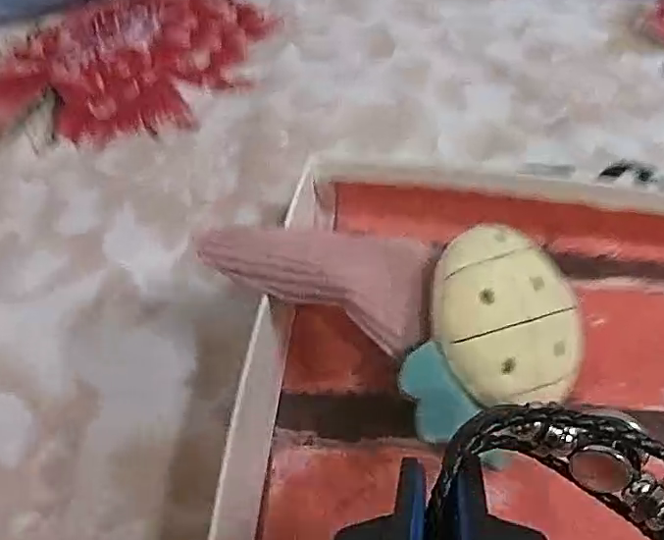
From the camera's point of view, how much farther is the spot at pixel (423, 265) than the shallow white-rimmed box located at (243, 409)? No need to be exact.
0.03 metres
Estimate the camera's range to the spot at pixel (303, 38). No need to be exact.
0.42 metres
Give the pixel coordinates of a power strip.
Not found
